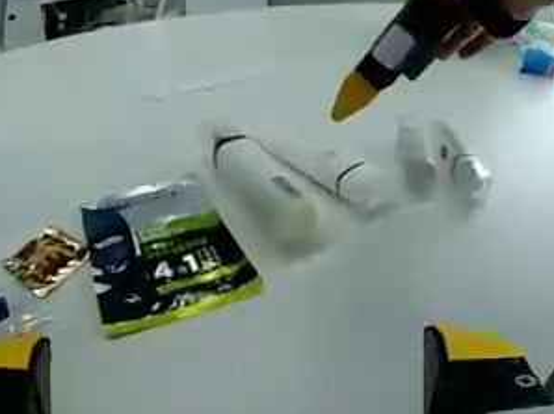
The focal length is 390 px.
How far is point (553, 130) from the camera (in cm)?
48.9
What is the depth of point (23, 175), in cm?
40.3
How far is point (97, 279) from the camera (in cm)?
27.6
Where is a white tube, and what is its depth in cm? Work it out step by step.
Pixel: (250, 173)
Edges: (243, 203), (278, 167)
Span in pixels = sqrt((278 - 243)^2 + (203 - 167)^2) = 50 px
Actual span: about 4.3 cm
Distance = focal length * actual span / span in pixels = 390 * 4.3 / 50 = 33.5 cm
